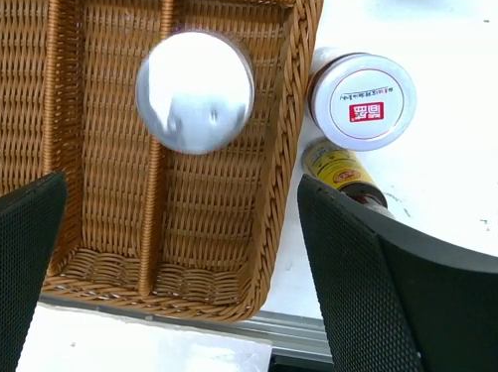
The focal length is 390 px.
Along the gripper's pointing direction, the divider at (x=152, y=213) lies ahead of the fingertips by seventy-two millimetres.
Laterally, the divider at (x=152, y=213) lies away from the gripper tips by thirty millimetres left.
